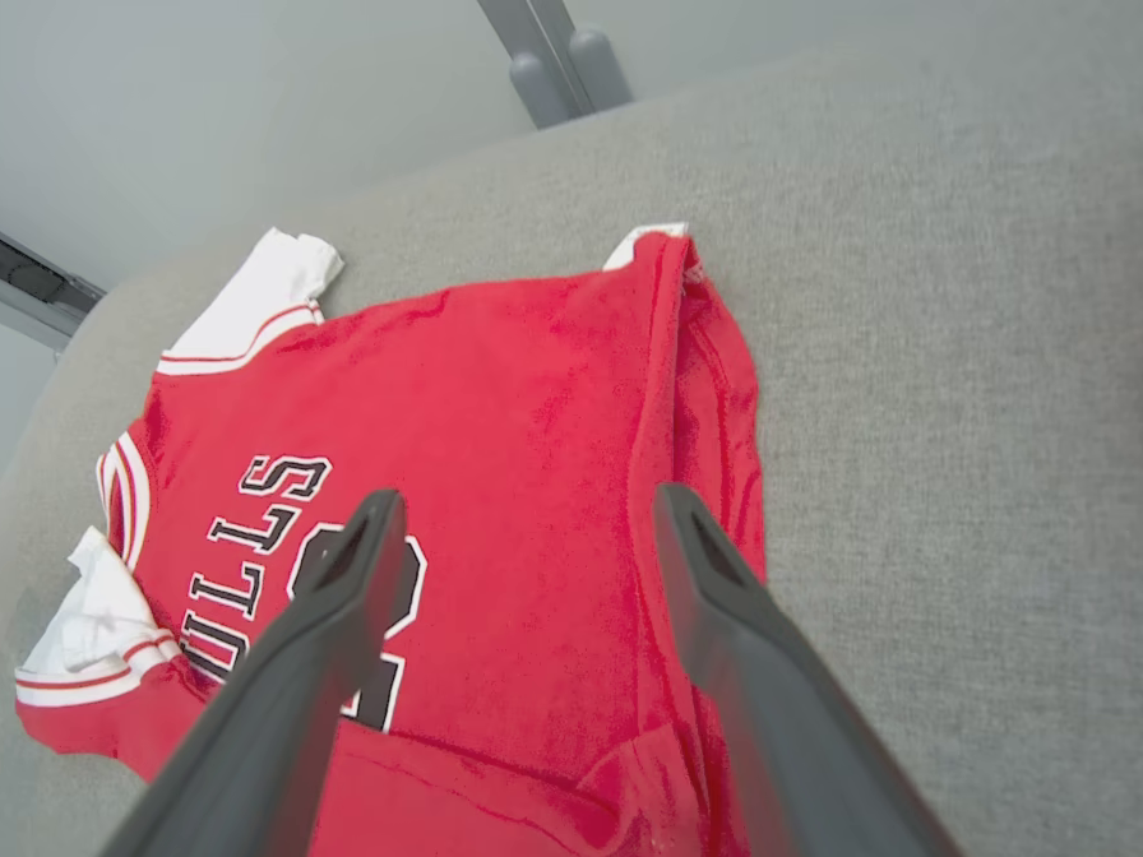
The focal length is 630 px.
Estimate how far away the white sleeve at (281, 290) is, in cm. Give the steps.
Actual size ≈ 11.4 cm
Edge pixels: (214, 371), (323, 241)
Apparent size = √((323 - 214)² + (371 - 241)²) = 170 px
Depth = focal length × actual size / apparent size = 630 × 11.4 / 170 = 42.2 cm
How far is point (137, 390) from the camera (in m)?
0.493
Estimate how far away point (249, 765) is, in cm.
6.2
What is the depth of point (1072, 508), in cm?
17.0
